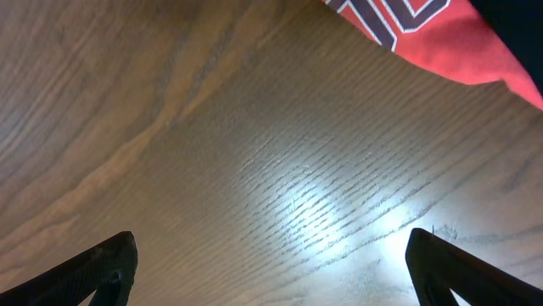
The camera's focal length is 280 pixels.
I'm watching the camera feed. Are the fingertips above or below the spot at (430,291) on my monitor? above
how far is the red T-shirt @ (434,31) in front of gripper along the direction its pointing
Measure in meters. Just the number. 0.097
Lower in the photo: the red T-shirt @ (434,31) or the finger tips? the finger tips
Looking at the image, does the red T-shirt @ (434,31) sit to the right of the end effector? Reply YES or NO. YES
